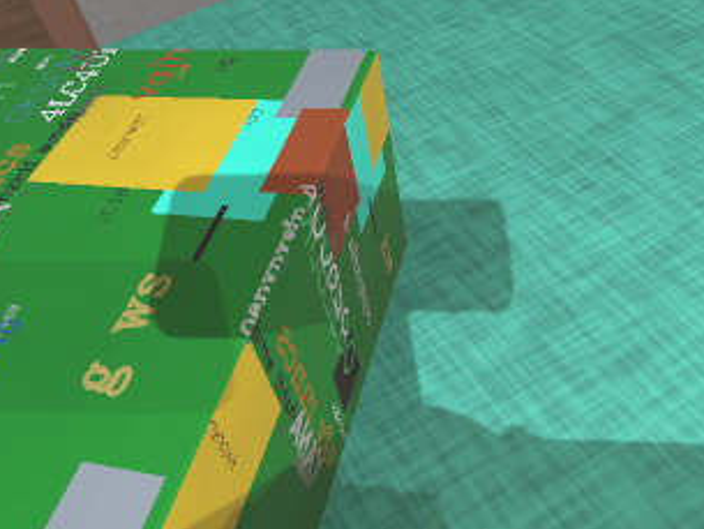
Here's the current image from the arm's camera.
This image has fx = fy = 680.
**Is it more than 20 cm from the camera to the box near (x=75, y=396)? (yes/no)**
No

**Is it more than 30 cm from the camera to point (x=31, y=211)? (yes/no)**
No

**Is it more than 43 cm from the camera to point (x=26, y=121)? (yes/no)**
No

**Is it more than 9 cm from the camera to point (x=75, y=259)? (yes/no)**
Yes

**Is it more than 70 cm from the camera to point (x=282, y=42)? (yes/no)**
No

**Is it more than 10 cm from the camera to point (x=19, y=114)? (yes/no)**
Yes

